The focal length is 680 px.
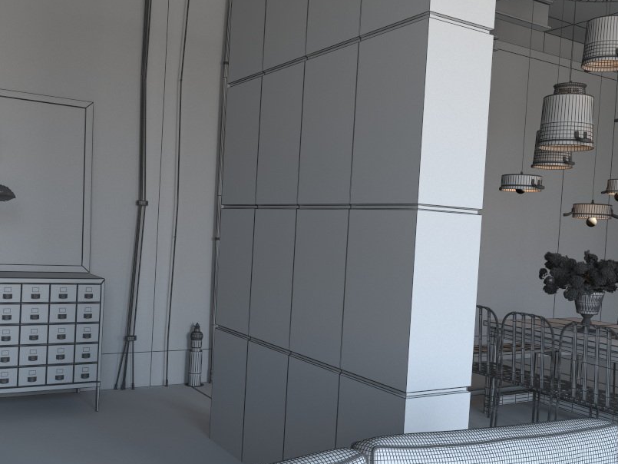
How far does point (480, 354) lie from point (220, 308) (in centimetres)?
204

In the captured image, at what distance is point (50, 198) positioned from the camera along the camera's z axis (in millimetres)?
5498

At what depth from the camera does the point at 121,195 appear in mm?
5894

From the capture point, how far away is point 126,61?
5.88m

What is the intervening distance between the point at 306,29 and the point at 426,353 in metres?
1.92

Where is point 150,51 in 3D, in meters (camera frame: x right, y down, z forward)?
(-1.39, -1.58, 5.99)

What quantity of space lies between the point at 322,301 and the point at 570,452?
1684 mm

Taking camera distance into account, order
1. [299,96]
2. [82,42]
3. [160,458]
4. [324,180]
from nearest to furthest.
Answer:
1. [324,180]
2. [299,96]
3. [160,458]
4. [82,42]

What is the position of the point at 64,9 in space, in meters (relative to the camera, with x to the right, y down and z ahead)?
(-2.00, -1.81, 5.61)

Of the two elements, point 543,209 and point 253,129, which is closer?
point 253,129

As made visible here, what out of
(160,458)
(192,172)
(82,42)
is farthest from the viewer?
(192,172)

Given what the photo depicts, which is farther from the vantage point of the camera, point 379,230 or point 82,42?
point 82,42

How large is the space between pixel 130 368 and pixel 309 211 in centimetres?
308

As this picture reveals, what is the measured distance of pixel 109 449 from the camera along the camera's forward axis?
170 inches

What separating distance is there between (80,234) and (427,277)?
11.7ft

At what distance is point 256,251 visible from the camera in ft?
13.7

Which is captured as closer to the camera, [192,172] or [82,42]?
[82,42]

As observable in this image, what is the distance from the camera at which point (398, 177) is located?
3.05m

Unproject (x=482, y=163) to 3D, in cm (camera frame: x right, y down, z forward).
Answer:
(79, -31, 313)

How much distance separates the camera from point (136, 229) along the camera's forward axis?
5.97 meters

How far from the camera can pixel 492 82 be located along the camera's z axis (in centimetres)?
818

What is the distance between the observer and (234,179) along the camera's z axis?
14.8ft

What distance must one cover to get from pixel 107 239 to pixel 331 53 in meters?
3.09
